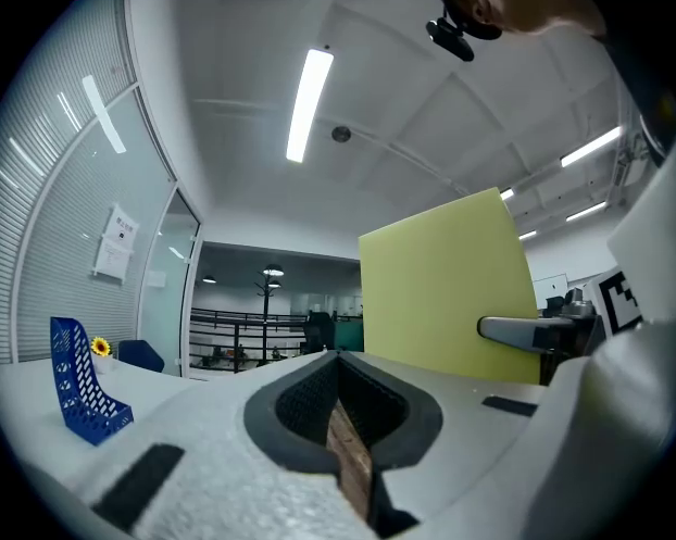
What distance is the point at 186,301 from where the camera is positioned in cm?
176.6

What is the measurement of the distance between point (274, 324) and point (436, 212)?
245.4cm

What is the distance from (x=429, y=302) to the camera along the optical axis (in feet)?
0.67

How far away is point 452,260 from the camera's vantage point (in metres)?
0.19

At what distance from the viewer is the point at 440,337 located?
0.592 ft

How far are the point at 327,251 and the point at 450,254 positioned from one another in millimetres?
2792

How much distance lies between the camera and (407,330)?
0.22 m

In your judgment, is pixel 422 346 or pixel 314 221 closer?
pixel 422 346

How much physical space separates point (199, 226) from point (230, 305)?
371.2 centimetres

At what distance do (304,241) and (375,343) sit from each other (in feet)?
8.98

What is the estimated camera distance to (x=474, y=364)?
0.14 meters

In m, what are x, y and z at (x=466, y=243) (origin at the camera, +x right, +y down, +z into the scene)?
(0.167, -0.034, 0.179)

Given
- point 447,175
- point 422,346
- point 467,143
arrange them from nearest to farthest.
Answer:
point 422,346
point 467,143
point 447,175

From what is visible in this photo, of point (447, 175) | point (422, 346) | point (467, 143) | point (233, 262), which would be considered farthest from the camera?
point (233, 262)

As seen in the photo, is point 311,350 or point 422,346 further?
point 311,350

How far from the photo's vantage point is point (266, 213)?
8.827ft

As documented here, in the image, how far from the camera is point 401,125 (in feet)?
6.29

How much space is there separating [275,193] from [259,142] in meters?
0.96

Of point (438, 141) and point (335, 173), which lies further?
point (335, 173)

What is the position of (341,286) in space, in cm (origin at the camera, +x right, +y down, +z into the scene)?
(13.4, 57.9, 576.0)

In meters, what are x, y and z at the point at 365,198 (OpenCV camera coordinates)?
(0.639, -1.660, 3.576)

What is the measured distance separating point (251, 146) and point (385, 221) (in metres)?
3.06

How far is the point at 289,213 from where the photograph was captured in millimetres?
2847
